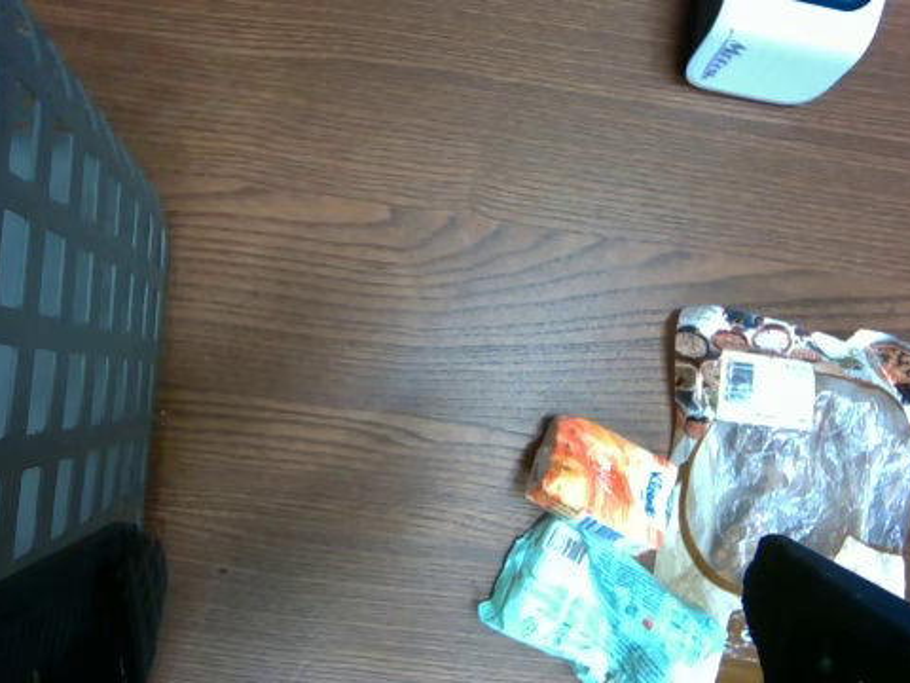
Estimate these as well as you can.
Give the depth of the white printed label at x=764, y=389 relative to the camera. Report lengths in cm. 34.2 centimetres.
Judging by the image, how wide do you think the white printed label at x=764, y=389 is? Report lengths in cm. 5.0 centimetres.
